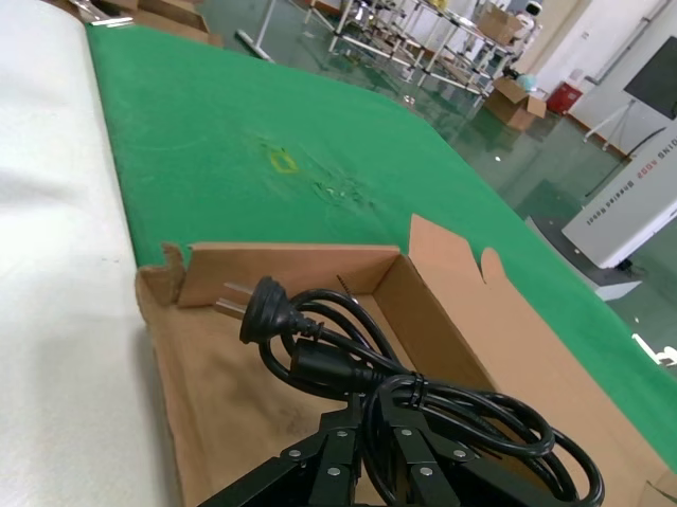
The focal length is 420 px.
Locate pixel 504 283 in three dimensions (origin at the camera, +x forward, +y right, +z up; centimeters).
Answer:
(49.6, 20.0, -3.6)

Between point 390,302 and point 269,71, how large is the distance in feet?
1.538

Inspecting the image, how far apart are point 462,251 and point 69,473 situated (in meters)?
0.379

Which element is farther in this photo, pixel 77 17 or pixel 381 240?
pixel 77 17

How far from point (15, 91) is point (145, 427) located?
336mm

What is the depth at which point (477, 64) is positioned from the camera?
497.4 centimetres

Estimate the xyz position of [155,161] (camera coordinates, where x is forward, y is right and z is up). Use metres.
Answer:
(0.375, -0.165, 0.083)

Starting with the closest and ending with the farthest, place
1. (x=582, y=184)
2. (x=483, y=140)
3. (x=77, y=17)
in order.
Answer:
(x=77, y=17) → (x=483, y=140) → (x=582, y=184)

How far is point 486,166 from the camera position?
350.6 cm

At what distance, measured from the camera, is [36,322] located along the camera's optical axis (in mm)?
234

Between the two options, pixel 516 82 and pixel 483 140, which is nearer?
pixel 483 140

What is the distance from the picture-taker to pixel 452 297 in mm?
342

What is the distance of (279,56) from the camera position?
332.0cm

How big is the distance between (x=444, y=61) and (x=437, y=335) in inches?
209.04

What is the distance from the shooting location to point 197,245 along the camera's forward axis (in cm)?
24.5

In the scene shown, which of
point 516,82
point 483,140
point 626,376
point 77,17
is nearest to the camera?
point 626,376

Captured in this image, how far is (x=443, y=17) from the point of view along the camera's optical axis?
155.58 inches

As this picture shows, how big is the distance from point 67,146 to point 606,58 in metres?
7.241

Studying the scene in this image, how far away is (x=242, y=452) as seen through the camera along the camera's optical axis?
0.740 ft

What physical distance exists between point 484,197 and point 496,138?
401.1 centimetres

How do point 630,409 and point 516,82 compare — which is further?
point 516,82

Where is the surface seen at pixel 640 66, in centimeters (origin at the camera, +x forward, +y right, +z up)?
(552.8, 407.7, 253.3)

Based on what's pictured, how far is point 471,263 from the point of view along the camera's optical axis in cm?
46.3
